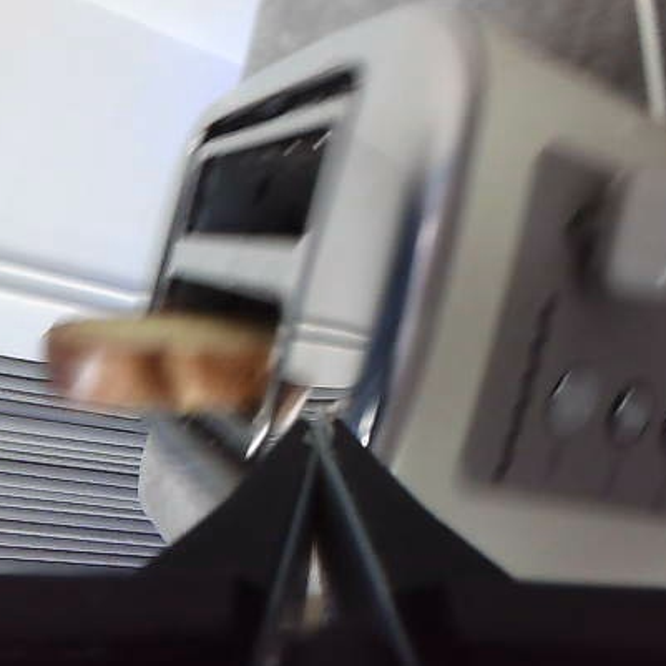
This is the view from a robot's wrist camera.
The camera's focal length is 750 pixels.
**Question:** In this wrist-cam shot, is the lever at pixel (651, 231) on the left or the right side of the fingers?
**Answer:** right

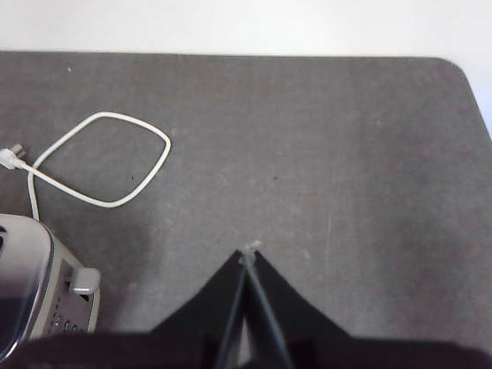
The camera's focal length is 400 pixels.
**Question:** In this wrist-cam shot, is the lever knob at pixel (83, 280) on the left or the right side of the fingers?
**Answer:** left

